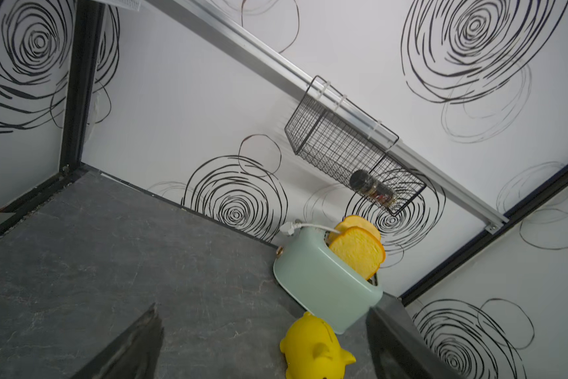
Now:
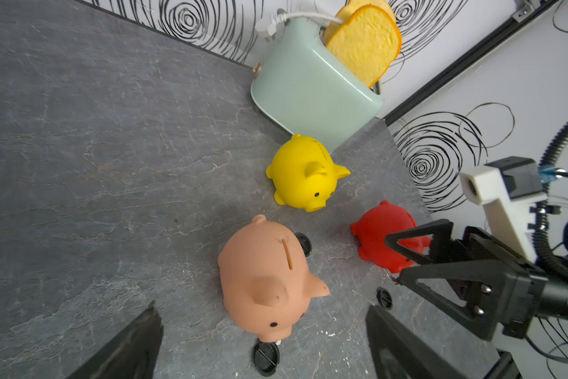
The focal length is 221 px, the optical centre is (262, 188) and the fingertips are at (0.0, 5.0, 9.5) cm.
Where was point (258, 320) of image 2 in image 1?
out of view
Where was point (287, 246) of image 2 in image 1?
out of view
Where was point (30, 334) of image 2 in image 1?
out of view
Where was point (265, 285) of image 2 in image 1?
out of view
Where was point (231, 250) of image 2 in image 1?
out of view
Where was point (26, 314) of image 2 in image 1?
out of view
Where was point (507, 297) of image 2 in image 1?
out of view
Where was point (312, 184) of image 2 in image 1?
[320, 367]
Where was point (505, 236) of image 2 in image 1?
out of view
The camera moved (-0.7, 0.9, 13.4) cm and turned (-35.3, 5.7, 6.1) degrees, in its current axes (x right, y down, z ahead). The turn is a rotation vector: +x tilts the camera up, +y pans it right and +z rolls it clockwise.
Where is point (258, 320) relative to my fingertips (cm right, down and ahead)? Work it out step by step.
Match in image 1: out of view, so can't triangulate
Depth by eye ≈ 21.8 cm
Right of the camera ≈ -0.4 cm
Down from the camera ≈ 12.2 cm
Offset = (right, down, depth) - fingertips = (-0.4, 12.2, 21.8) - (0.0, 5.0, 9.5) = (-0.4, 7.2, 12.3) cm
Between the fingers? no
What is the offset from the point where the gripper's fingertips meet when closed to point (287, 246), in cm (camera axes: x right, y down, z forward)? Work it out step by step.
Match in image 1: out of view, so can't triangulate
Depth by eye ≈ 24.3 cm
Right of the camera ≈ 2.8 cm
Down from the camera ≈ 6.0 cm
Offset = (right, down, depth) - fingertips = (2.8, 6.0, 24.3) - (0.0, 5.0, 9.5) = (2.8, 1.0, 14.8) cm
Between the fingers? no
